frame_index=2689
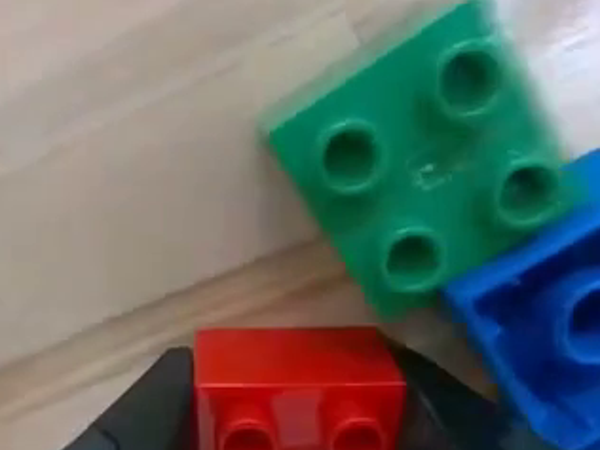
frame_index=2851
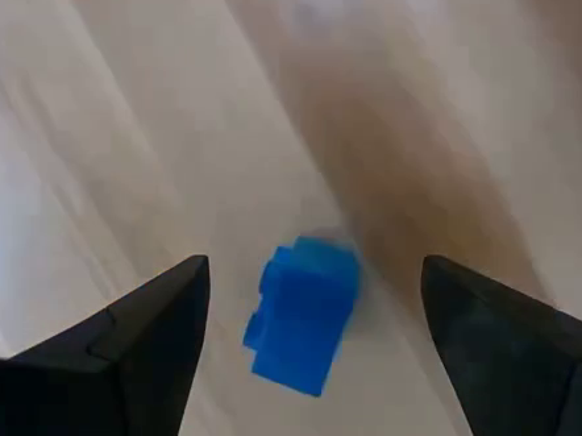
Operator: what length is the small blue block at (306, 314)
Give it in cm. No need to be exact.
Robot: 4
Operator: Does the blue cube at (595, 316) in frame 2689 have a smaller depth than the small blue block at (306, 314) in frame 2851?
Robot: yes
